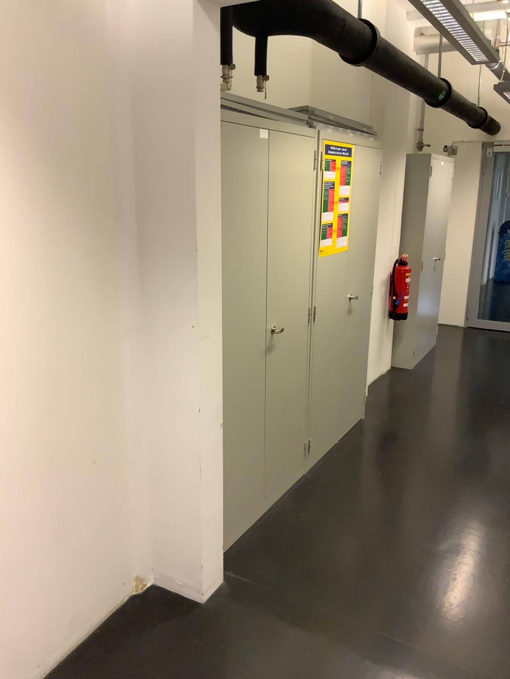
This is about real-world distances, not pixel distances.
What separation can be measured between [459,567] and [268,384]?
118cm

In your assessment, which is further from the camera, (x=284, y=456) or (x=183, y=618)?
(x=284, y=456)

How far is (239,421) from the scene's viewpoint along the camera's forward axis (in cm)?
258

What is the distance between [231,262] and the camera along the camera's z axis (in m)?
2.38

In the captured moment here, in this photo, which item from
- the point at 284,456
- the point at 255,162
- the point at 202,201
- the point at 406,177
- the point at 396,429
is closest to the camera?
the point at 202,201

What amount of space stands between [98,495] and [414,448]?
2.22 metres

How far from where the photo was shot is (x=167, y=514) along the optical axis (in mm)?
2227

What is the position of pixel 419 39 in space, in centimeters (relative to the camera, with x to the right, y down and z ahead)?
(118, -209, 404)

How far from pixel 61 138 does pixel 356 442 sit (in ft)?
8.82

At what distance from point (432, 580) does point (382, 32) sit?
11.9ft

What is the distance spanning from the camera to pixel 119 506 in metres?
2.21

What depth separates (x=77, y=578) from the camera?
204cm

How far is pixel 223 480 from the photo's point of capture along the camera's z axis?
8.14 feet

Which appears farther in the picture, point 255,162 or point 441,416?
point 441,416

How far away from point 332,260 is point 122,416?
1606mm

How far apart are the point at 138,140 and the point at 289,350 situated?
1.37 m

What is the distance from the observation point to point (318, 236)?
3.02 m

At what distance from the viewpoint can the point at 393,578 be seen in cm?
240

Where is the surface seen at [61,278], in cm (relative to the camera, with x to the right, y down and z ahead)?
(-61, -17, 178)

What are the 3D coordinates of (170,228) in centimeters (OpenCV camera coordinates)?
(-29, -36, 194)

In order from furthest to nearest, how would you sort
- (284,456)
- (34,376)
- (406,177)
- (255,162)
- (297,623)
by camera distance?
(406,177), (284,456), (255,162), (297,623), (34,376)

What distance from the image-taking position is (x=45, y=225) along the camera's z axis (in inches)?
66.7
